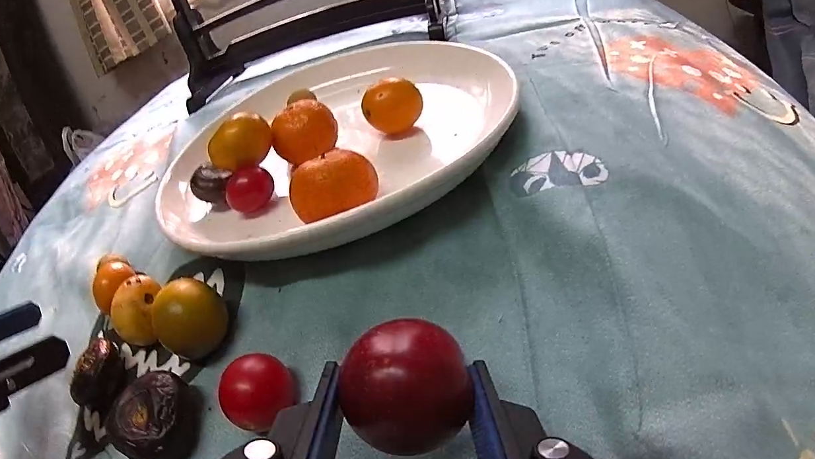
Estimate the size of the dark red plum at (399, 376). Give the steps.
True size ≈ 3.6 cm
Edges: (377, 325), (432, 449)
Apparent size = √((432 - 377)² + (449 - 325)²) = 136 px
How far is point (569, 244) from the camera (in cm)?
15.3
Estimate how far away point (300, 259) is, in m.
0.203
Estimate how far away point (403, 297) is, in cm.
17.3
